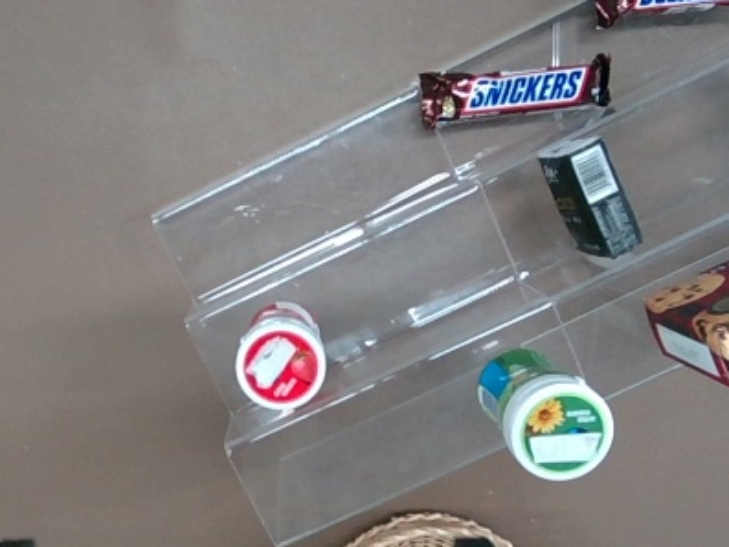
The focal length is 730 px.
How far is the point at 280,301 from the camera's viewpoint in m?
0.505

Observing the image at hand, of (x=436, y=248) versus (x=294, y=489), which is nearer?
(x=294, y=489)

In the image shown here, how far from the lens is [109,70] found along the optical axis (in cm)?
53.5

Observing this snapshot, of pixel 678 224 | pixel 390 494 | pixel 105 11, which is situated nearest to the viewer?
pixel 390 494

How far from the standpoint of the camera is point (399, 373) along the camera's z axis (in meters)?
0.555

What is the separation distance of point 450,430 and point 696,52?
0.329m

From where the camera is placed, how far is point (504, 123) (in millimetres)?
556

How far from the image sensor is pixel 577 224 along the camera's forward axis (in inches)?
19.35

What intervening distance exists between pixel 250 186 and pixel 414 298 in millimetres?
154

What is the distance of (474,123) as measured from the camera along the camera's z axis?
21.79 inches

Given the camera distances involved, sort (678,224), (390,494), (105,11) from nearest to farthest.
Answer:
(390,494), (105,11), (678,224)

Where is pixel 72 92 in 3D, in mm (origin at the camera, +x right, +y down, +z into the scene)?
(-219, -136, 534)

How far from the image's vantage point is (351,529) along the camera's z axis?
1.973ft

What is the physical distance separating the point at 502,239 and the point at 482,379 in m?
0.172

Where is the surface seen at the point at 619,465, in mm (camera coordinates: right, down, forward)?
(206, 156, 610)

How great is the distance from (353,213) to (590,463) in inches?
10.61

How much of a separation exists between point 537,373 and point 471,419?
151mm

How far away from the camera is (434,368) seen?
570 mm

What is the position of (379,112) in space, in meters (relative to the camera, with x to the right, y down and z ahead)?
(0.010, -0.120, 0.552)

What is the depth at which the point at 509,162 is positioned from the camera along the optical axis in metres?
0.560

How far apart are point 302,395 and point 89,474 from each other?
0.917 ft

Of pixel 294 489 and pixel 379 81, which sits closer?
pixel 294 489

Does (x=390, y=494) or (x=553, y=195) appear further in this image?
(x=553, y=195)
